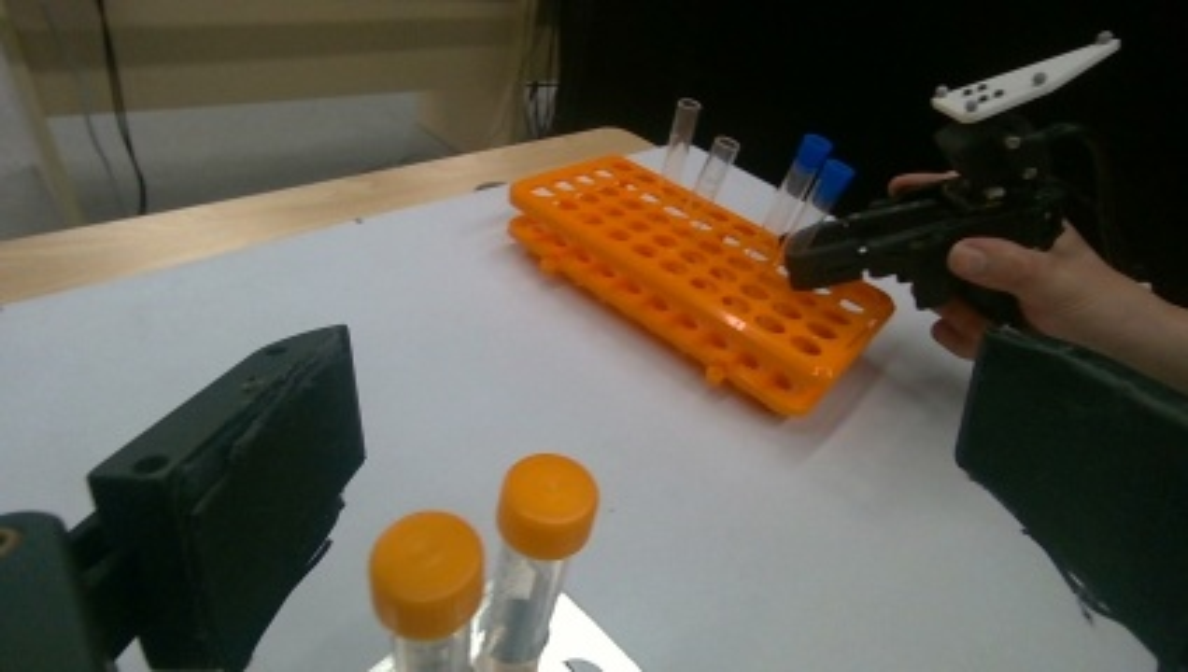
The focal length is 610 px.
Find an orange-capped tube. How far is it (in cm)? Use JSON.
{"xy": [427, 553], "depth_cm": 11.2}
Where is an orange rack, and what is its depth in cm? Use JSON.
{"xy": [654, 247], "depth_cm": 38.4}
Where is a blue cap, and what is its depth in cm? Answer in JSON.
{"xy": [836, 175], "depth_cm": 33.4}
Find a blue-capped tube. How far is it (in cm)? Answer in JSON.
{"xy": [813, 147], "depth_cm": 34.5}
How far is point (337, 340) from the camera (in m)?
0.083
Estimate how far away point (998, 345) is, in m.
0.083
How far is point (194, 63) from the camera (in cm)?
130.1
